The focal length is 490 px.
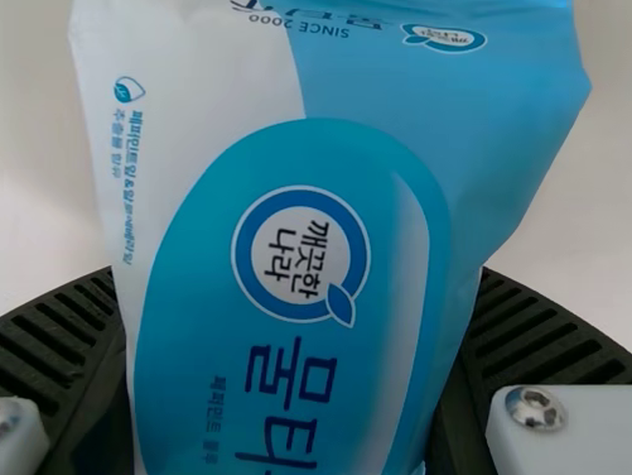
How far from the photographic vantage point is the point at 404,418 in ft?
0.266

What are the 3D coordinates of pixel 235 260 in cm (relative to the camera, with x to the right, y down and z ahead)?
(-1.2, 0.4, 7.6)

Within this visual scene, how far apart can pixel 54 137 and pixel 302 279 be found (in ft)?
0.342

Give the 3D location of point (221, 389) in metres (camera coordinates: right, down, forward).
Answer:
(-0.015, 0.024, 0.080)

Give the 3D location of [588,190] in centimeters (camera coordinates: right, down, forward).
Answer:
(7.5, -1.3, 13.3)

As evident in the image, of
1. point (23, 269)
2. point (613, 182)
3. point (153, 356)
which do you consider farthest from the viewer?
point (23, 269)

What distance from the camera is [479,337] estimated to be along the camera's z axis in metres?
0.089

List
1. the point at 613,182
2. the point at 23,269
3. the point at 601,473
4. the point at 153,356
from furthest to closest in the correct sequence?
the point at 23,269 → the point at 613,182 → the point at 153,356 → the point at 601,473

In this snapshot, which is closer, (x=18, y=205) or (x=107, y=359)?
(x=107, y=359)

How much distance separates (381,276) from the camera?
75 mm

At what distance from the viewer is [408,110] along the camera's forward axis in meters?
0.072

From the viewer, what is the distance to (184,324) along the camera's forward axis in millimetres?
78

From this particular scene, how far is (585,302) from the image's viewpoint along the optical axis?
14.2cm

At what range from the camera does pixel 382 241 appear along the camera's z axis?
0.244ft

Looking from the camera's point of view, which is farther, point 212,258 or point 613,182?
point 613,182

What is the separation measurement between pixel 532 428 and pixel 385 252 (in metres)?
0.031

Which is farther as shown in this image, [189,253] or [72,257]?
[72,257]

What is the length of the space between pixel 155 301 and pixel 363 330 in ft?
0.108

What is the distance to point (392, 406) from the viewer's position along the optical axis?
0.263 feet

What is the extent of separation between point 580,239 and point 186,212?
113mm

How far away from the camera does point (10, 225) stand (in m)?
0.150

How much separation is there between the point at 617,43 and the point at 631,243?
55 mm

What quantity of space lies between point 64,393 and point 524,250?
0.118 meters
